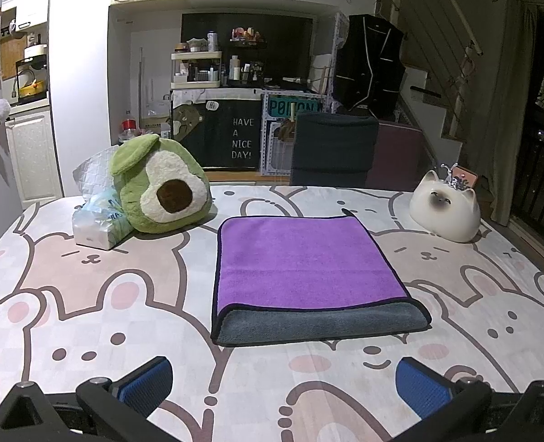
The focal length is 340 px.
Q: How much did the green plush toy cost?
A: Can't tell from a photo.
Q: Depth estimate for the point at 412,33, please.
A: Maybe 1958 mm.
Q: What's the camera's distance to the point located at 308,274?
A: I'd estimate 507 mm.
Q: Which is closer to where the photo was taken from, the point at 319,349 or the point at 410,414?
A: the point at 410,414
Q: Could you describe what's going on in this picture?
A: A purple cloth with a dark grey band along its near edge lies flat on a table covered with a pale cloth patterned with cartoon animal faces and paw prints. A green plush toy, a pack of tissues or similar in plastic wrapping, and a white animal-faced container sit toward the back, and two dark gripper fingers with blue pads reach in from the bottom corners. Behind the table are chairs, shelves with bottles and jars, a blackboard with writing and a staircase.
